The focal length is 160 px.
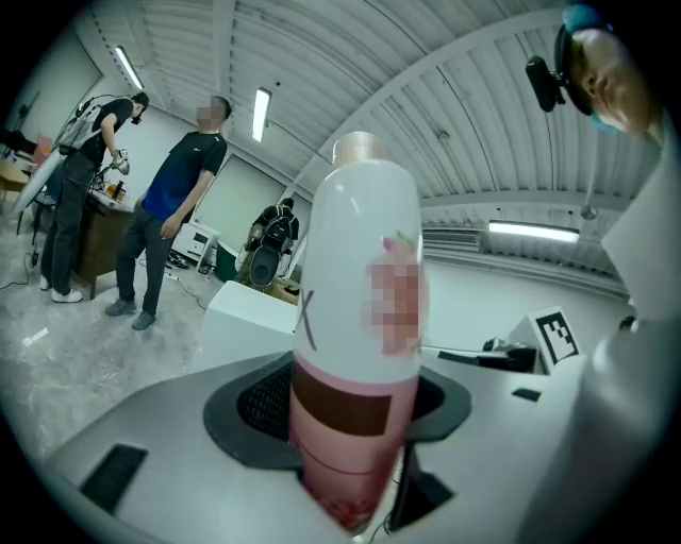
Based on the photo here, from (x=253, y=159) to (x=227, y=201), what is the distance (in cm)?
121.2

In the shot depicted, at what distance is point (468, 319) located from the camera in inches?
107.21

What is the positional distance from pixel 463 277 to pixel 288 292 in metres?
3.742

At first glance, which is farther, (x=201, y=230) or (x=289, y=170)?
(x=289, y=170)

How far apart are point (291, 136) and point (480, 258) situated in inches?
167.21

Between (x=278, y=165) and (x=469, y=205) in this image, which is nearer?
(x=469, y=205)

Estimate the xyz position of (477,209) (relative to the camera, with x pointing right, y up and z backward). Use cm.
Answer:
(219.0, 100.8, -201.3)

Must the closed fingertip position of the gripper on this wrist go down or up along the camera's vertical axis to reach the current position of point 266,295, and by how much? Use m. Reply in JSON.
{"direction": "down", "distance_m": 0.197}

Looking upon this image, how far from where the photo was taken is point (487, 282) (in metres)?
2.672

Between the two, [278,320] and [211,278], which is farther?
[211,278]

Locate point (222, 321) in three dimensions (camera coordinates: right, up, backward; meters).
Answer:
(-0.714, -0.298, -0.835)

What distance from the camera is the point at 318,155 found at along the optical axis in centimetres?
231.8

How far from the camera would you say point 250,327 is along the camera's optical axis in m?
0.926

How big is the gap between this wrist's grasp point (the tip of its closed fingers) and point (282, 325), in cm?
115.0

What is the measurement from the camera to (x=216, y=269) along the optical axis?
2.965 m

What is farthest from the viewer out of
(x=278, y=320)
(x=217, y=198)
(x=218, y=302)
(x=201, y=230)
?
(x=217, y=198)

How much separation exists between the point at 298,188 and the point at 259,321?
3.890 m

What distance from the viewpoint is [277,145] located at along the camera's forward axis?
106.50 inches

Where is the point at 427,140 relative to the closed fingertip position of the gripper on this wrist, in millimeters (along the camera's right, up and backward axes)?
(1041, 1647, -1360)

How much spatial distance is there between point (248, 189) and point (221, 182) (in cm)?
68.0

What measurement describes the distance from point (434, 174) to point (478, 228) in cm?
128.0

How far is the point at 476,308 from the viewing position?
8.833ft

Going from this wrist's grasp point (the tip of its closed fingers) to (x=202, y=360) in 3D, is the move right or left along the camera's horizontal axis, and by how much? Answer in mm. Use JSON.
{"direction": "left", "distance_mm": 922}

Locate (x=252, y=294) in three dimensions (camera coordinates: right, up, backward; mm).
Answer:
(-840, -214, -1432)

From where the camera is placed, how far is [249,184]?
336.0cm

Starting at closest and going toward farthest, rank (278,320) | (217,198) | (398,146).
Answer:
(278,320)
(398,146)
(217,198)

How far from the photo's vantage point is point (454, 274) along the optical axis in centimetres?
324.1
